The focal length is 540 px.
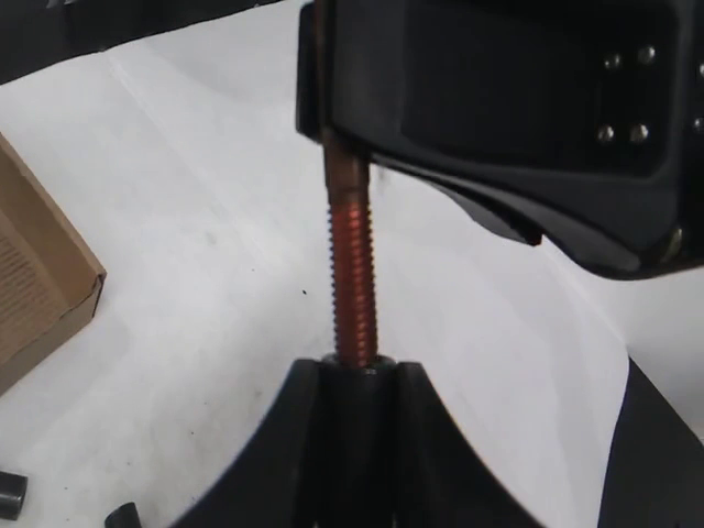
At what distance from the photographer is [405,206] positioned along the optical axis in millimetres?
528

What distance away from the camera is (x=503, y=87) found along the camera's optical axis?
0.340 feet

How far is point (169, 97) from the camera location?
1.522 ft

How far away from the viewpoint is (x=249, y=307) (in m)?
0.382

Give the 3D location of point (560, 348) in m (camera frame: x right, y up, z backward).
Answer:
(0.199, -0.103, -0.523)

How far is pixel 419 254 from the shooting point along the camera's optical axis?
49.7cm

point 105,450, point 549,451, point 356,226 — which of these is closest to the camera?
point 356,226

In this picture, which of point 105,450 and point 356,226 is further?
point 105,450

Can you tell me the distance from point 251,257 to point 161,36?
0.244m

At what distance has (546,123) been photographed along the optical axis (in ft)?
0.350

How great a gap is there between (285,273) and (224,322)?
0.214ft

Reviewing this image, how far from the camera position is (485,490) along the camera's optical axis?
78 millimetres

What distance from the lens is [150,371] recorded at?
1.072ft

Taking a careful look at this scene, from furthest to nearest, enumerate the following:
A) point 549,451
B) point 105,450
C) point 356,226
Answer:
point 549,451, point 105,450, point 356,226

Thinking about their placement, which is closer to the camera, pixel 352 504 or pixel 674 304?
pixel 352 504

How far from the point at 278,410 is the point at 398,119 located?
0.057 m

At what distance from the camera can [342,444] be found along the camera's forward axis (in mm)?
100

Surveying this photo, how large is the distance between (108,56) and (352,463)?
45.4 centimetres

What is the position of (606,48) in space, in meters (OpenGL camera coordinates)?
(0.050, 0.038, -0.108)

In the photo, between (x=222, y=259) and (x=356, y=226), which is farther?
(x=222, y=259)

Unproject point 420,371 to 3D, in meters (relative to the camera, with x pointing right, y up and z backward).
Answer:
(0.014, -0.027, -0.112)

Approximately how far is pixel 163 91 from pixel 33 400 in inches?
10.81

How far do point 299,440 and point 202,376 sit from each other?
27.1cm
